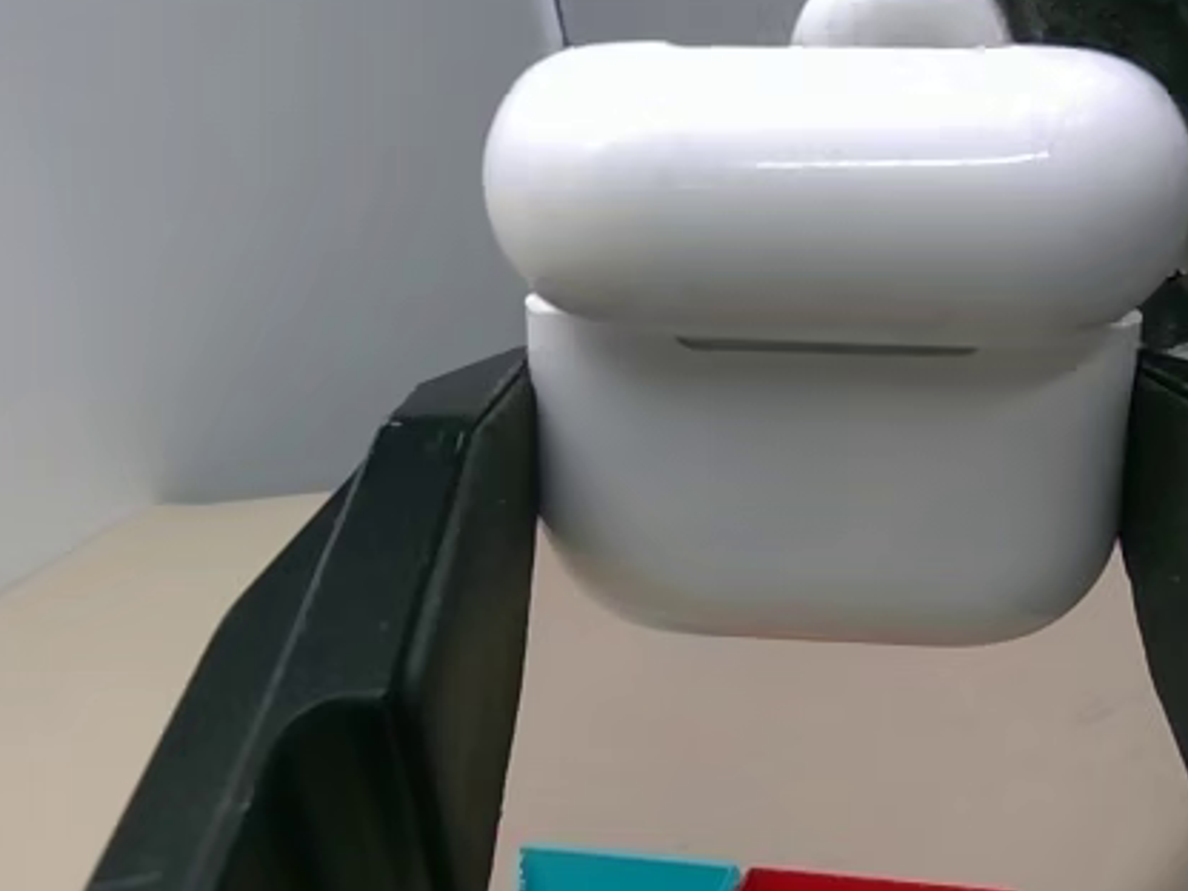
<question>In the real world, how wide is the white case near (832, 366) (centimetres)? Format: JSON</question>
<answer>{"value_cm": 4.8}</answer>
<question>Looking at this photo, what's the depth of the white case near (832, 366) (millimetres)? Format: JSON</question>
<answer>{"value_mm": 87}</answer>
